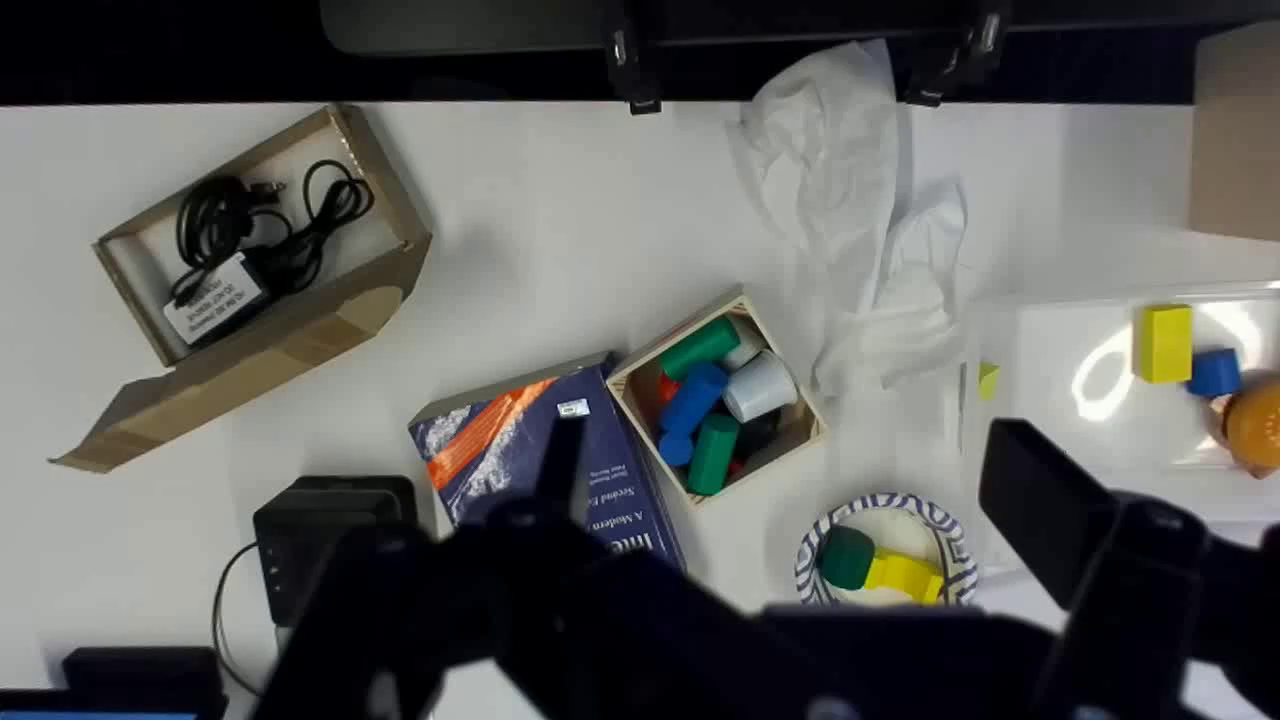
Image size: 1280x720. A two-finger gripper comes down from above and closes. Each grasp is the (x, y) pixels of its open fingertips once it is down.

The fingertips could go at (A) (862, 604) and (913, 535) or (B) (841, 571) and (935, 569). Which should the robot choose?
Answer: A

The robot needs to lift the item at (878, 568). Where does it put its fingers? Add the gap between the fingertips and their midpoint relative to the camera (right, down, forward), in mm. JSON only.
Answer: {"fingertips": [[850, 522], [860, 596]], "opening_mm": 74, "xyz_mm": [188, 176, 658]}

